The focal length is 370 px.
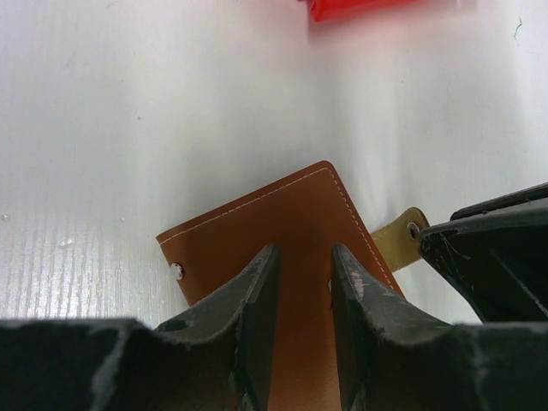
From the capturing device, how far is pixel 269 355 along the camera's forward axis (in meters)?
0.11

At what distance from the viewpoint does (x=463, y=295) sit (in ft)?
0.40

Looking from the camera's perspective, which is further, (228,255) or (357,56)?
(357,56)

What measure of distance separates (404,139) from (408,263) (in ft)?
0.23

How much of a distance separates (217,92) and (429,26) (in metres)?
0.13

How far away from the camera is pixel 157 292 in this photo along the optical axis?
151 millimetres

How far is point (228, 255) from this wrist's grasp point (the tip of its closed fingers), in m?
0.03

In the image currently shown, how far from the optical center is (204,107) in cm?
16.6

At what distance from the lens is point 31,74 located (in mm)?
151

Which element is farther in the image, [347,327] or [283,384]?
[283,384]

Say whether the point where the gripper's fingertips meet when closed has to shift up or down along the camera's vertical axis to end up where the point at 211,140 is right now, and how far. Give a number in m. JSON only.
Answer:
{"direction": "up", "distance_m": 0.047}

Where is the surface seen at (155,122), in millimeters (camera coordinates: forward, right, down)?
(160, -49, -35)

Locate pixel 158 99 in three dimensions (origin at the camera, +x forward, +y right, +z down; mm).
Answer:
(162, -48, -45)

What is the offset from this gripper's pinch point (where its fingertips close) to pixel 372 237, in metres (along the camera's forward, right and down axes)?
(0.023, 0.034, -0.004)

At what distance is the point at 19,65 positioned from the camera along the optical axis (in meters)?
0.15

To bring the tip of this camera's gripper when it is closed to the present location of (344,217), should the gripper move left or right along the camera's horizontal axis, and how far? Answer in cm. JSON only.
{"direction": "right", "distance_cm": 1.9}

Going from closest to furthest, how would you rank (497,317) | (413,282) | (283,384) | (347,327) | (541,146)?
(347,327) < (497,317) < (283,384) < (413,282) < (541,146)

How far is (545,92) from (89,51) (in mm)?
261

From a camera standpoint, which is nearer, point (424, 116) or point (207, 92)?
point (207, 92)

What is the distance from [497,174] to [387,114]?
79mm

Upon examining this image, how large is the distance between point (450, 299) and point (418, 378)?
16.4 centimetres

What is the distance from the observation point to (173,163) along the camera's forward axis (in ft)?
0.52

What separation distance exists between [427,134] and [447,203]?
0.04 meters

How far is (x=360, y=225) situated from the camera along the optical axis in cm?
16.1

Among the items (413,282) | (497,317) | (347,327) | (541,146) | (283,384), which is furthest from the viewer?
(541,146)

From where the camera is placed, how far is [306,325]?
0.15 m

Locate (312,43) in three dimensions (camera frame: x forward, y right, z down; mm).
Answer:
(185, 19, -82)
